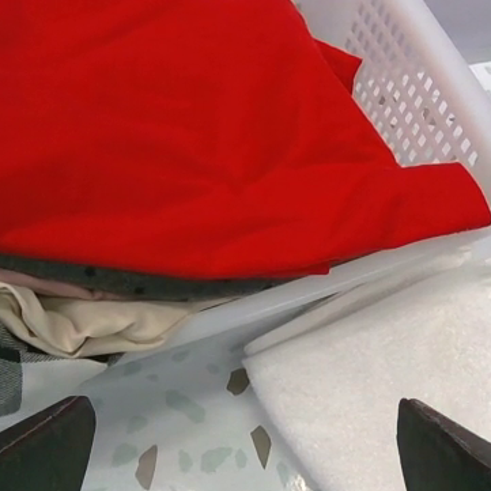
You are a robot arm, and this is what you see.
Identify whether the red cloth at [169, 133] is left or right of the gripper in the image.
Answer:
Left.
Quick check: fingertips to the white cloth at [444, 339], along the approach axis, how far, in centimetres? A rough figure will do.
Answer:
13 centimetres.
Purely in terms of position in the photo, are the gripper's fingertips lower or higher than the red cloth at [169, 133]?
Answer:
Lower.
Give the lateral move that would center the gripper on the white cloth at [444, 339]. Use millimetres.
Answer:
Right by 115 millimetres.
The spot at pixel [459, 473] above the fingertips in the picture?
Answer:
No.
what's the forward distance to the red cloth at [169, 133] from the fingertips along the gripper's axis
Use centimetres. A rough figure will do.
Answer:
18 centimetres.
